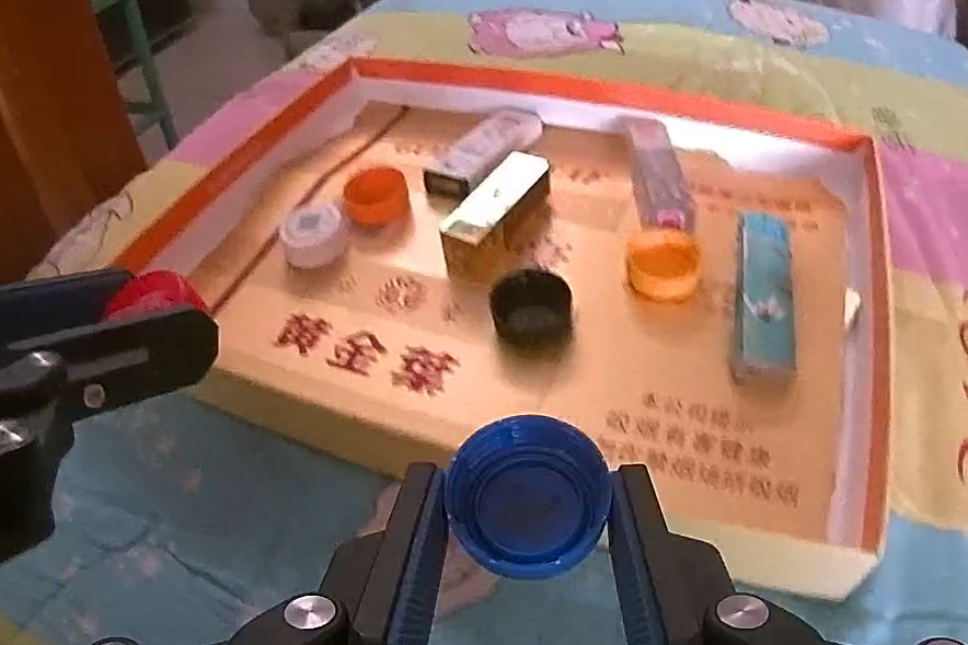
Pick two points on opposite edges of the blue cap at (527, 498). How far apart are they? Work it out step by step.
Real span ≈ 3.0 cm
Endpoints: (527, 415), (527, 578)
Apparent span = 578 - 415 = 163 px
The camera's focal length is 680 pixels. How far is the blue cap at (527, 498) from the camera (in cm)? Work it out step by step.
Depth = focal length · real span / apparent span = 680 · 3.0 / 163 = 12.5 cm
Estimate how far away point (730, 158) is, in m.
0.330
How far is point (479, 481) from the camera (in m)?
0.120
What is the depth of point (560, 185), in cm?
31.8
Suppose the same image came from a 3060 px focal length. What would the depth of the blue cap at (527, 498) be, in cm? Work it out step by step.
Depth = focal length · real span / apparent span = 3060 · 3.0 / 163 = 56.3 cm
